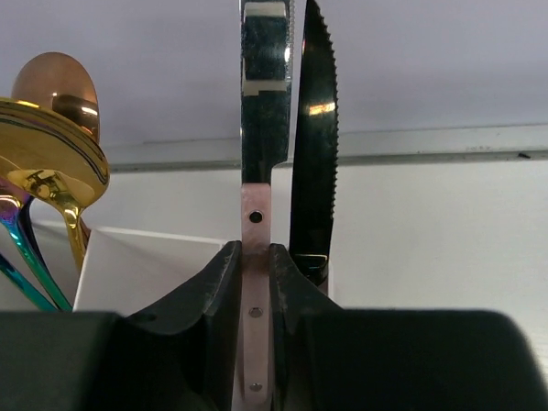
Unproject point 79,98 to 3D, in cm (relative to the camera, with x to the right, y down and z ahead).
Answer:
(-6.7, -3.7, 12.3)

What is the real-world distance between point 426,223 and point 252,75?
0.554ft

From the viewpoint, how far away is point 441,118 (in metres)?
0.255

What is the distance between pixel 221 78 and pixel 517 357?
9.22 inches

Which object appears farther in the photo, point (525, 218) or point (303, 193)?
point (525, 218)

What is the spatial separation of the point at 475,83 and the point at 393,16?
78mm

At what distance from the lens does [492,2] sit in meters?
0.173

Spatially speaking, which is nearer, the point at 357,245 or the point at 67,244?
the point at 67,244

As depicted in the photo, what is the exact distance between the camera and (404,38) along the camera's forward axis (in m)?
0.196

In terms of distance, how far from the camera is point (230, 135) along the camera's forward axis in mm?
298

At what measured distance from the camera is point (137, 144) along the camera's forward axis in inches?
12.60

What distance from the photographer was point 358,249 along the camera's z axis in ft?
0.777

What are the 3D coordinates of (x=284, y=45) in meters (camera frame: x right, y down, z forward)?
(0.003, -0.050, 0.111)

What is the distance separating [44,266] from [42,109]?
0.079 metres

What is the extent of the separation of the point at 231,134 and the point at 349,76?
0.363 feet

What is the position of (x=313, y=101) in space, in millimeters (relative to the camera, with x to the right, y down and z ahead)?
(13, -35, 120)

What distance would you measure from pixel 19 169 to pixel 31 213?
0.134 ft

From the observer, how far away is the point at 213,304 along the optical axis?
8.4cm

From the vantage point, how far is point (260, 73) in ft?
0.376

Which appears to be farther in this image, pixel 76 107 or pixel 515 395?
pixel 76 107

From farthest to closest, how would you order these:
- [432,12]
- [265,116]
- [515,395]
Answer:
[432,12], [265,116], [515,395]

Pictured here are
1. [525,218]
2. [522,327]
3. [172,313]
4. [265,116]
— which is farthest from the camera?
[525,218]

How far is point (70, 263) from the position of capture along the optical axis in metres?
0.149
